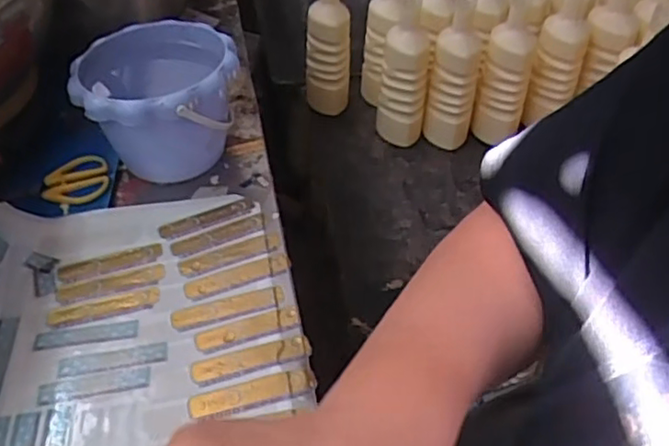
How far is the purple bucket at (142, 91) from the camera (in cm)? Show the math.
Edges: (68, 78), (235, 78)
True size ~ 16.7 cm
Size in the image = 235 - 68 = 167 px
Focal length ~ 630 px
Distance from the camera = focal length * true size / size in the image = 630 * 16.7 / 167 = 63.0 cm
